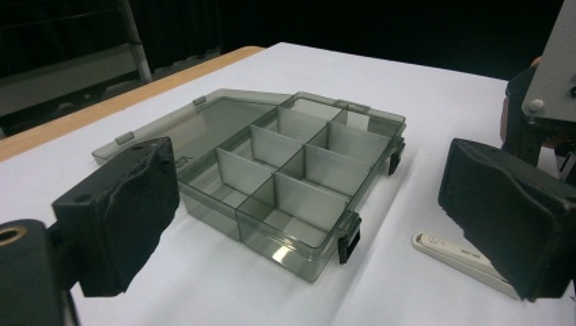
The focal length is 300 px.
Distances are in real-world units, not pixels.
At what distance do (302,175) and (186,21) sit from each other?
2.300m

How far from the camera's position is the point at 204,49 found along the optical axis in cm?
238.7

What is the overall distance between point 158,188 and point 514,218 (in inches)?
3.53

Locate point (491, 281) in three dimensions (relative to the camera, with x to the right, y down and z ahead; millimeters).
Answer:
(137, 80, 195)

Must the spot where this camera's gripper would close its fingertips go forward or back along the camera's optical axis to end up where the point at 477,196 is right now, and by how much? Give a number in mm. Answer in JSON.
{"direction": "back", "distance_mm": 34}

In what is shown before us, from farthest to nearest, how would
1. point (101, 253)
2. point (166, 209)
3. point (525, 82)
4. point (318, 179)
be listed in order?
point (318, 179) → point (525, 82) → point (166, 209) → point (101, 253)

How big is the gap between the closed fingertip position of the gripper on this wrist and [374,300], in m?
0.124

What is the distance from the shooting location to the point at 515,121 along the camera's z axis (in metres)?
0.189

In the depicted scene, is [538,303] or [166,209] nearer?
[166,209]

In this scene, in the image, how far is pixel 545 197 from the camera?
0.197 ft

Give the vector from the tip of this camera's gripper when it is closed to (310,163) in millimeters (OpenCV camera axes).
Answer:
(11, -6, 161)

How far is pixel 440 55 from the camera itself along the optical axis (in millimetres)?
758

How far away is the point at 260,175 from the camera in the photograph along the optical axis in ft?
0.806

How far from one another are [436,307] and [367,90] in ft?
1.158

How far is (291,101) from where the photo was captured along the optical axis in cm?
34.1

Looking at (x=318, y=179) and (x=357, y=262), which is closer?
(x=357, y=262)

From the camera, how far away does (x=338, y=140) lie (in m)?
0.300

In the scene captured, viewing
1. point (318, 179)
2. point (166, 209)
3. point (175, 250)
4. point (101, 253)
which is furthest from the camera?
point (318, 179)

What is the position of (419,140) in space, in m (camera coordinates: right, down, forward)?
(0.157, -0.026, 0.348)

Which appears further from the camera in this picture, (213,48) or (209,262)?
(213,48)

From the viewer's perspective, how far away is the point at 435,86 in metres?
0.485

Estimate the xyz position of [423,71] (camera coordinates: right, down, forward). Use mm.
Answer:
(255, -171, 548)

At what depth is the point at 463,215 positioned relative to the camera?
0.084 m

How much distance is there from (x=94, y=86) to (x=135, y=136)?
1.707 meters

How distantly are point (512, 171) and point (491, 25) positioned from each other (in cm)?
78.4

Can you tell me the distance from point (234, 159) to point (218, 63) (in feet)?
1.416

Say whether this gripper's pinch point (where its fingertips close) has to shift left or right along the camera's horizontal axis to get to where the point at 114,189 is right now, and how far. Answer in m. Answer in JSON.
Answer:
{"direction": "left", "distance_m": 0.049}
